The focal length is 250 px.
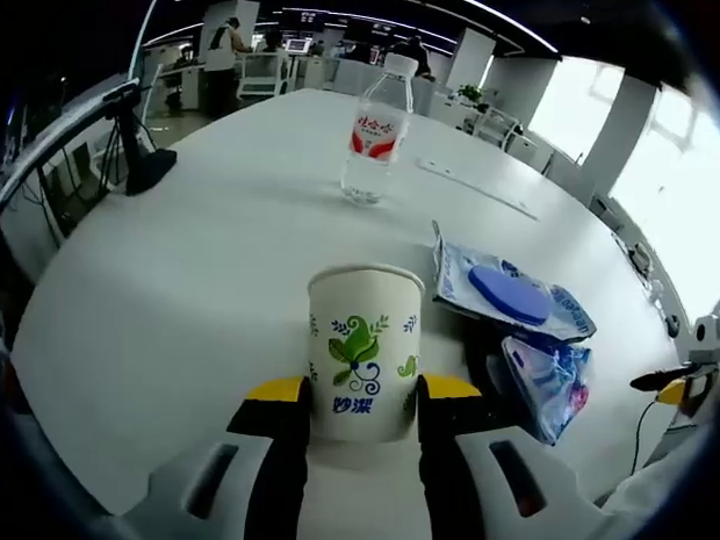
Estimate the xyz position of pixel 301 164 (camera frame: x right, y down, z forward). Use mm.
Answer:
(-85, -152, 325)

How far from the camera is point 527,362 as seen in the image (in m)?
0.145

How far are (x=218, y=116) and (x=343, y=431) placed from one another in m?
3.647

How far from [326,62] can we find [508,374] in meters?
3.124

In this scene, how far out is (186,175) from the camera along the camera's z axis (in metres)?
0.257

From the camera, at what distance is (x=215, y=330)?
5.92 inches

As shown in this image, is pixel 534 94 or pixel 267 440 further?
pixel 534 94

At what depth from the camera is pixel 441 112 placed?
247.0cm

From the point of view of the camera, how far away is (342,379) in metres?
0.095

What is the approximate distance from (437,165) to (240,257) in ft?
1.342

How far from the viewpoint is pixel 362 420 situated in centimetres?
8.9

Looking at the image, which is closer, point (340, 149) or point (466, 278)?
point (466, 278)

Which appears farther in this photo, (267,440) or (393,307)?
(393,307)

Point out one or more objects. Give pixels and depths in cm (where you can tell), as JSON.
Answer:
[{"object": "black stand", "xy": [144, 167]}, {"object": "white paper cup", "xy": [362, 362], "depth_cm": 9.5}, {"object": "white table", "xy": [194, 272], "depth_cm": 17.5}, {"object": "crumpled blue packet", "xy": [551, 373], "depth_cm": 12.4}, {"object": "blue disc", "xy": [510, 293], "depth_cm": 20.9}, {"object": "clear bottle", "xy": [375, 142]}]

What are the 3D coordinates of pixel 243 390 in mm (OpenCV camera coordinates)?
(-75, 77, 130)

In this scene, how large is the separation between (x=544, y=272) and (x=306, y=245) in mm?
341

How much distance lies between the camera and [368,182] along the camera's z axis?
258mm

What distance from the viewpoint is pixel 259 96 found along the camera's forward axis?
2070mm
